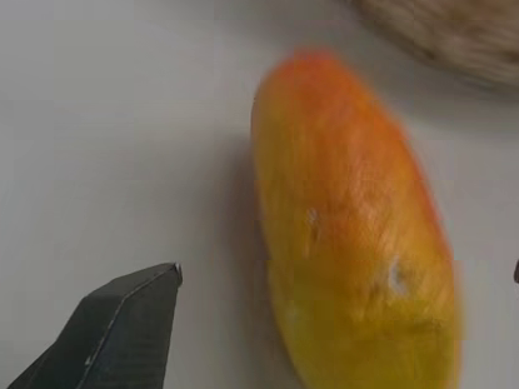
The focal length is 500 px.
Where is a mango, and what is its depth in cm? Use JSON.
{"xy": [362, 277], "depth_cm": 11.3}
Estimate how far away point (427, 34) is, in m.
0.21
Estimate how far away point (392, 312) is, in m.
0.11
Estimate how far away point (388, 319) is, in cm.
11.2
